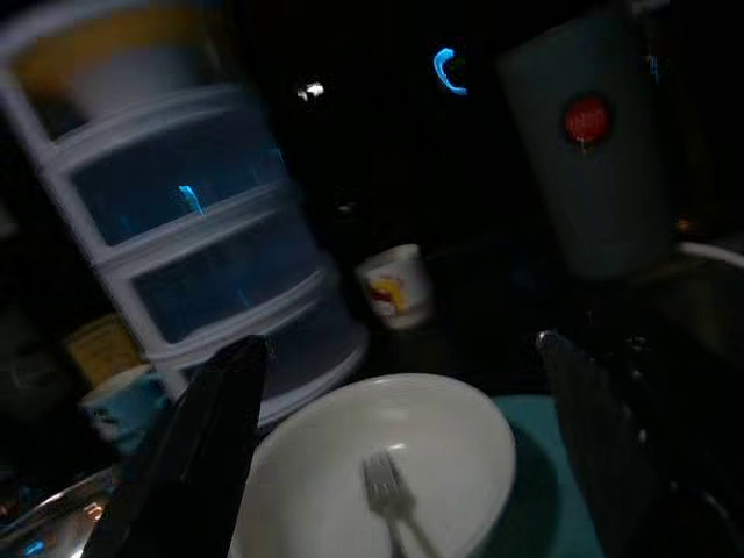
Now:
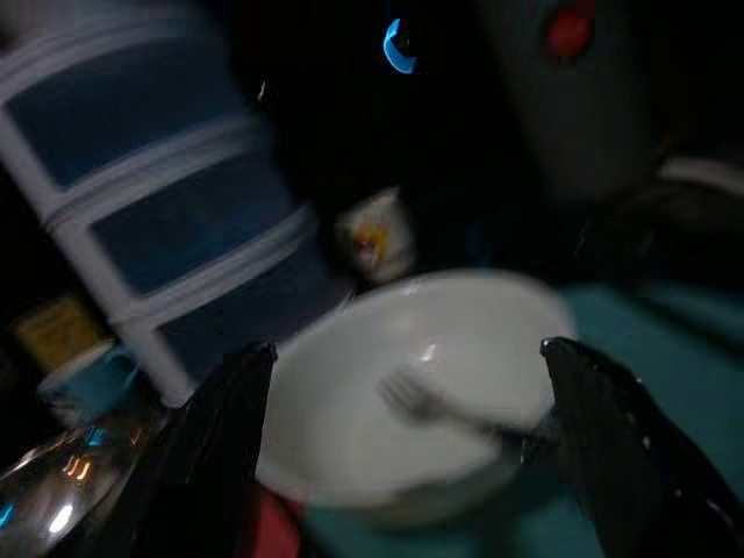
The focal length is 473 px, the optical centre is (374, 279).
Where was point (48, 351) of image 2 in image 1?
[94, 366]
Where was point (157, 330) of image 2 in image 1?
[183, 371]
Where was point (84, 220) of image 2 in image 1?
[126, 273]
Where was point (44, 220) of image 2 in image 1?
[95, 268]
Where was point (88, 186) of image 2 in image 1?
[132, 245]
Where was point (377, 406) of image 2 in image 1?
[350, 492]
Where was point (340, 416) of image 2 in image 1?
[315, 500]
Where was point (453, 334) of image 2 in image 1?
[428, 431]
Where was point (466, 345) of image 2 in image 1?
[437, 445]
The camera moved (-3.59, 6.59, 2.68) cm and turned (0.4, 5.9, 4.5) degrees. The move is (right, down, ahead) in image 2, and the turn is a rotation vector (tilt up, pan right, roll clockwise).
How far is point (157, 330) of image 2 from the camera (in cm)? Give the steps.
Same point in image 1: (183, 371)
Lens distortion: small
Corrected for the turn = (183, 371) rotated by (-0.4, -5.9, -4.5) degrees = (132, 396)
Shift in y = 396 - 330 = 66 px
Pixels from centre = 396 - 279 = 117 px
Depth = (focal length * move down - pixels from centre * move ahead) / shift = (473 * 6.59 - 117 * 2.68) / 66 = (3117.07 - 313.56) / 66 = 2803.51 / 66 = 42.5 cm
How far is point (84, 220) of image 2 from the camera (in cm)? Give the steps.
Same point in image 1: (126, 273)
Lens distortion: small
Corrected for the turn = (126, 273) rotated by (-0.4, -5.9, -4.5) degrees = (61, 299)
Shift in y = 299 - 220 = 79 px
Pixels from centre = 299 - 279 = 20 px
Depth = (focal length * move down - pixels from centre * move ahead) / shift = (473 * 6.59 - 20 * 2.68) / 79 = (3117.07 - 53.6) / 79 = 3063.47 / 79 = 38.8 cm
